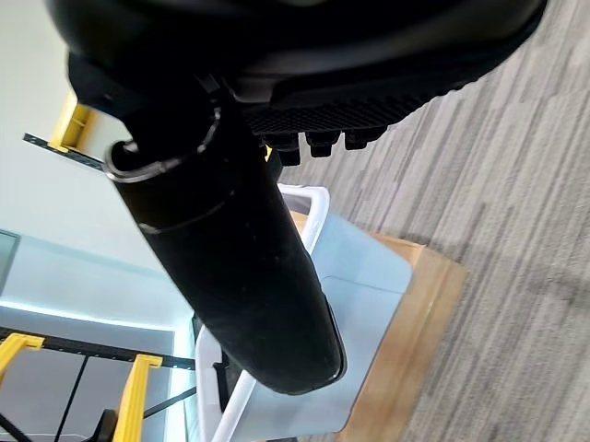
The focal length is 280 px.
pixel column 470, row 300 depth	64.4 centimeters.
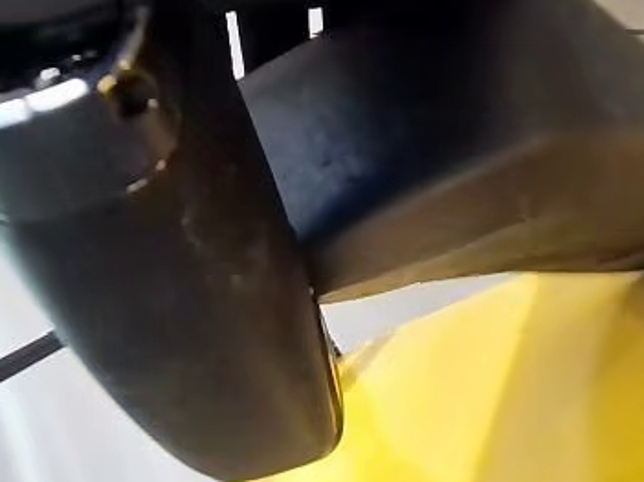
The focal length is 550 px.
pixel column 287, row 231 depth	7.6 centimeters.
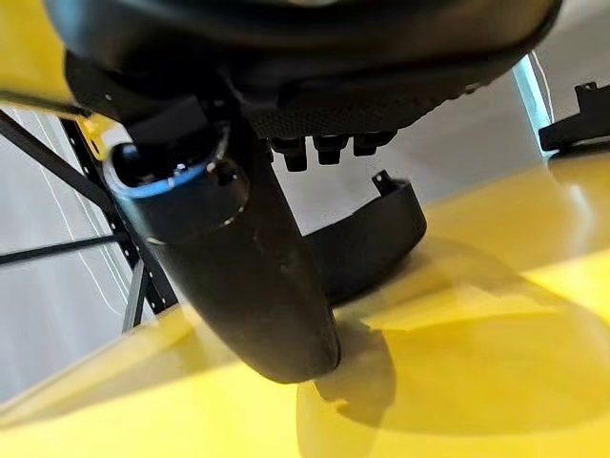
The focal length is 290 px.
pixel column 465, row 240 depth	16.8 centimeters.
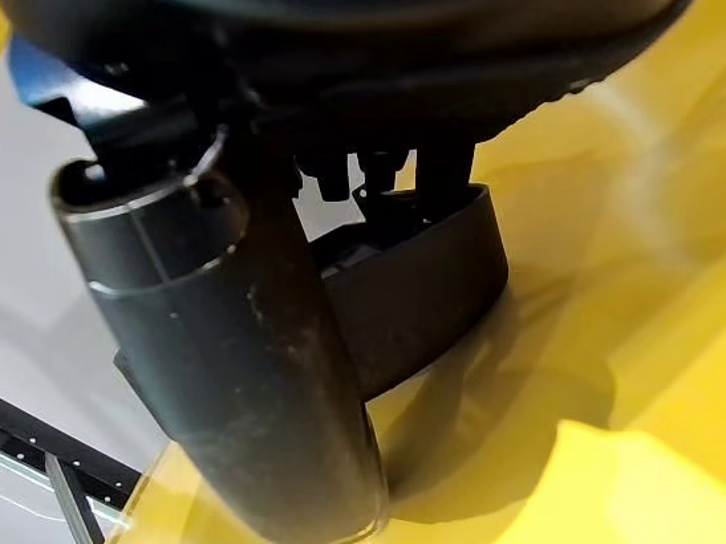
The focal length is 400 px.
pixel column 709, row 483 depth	6.6 centimeters.
